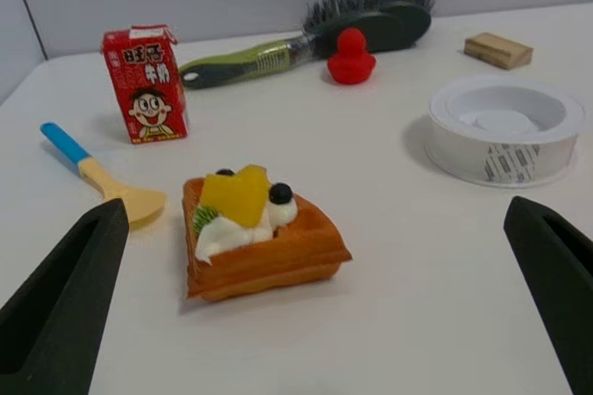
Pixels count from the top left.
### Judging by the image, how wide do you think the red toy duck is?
About 40 millimeters.

